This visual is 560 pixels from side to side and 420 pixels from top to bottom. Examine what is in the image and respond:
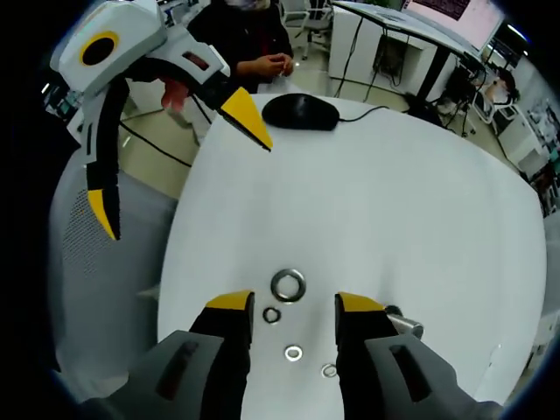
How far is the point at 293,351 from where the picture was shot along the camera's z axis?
154mm

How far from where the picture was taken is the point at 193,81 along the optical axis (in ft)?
0.299

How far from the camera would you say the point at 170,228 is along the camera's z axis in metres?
0.213

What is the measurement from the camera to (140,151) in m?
1.285

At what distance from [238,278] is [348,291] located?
11.6 cm

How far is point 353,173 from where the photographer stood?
0.216 m

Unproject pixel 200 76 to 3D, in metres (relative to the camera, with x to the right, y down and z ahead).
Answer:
(-0.058, -0.093, 0.090)

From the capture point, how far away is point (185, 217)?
0.689 ft

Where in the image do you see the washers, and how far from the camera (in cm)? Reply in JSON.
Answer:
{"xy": [289, 284], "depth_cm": 17.8}

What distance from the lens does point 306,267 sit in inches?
7.22

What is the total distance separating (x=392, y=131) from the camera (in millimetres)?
238

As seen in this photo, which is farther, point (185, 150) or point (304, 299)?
point (185, 150)

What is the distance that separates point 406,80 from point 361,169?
190.0 cm

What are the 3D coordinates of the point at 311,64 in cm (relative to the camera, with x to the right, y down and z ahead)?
(26.1, -163.3, 152.8)

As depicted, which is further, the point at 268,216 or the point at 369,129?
the point at 369,129

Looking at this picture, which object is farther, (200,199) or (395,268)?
(200,199)

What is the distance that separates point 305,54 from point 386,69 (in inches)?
37.29

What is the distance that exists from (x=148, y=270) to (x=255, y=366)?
0.585ft
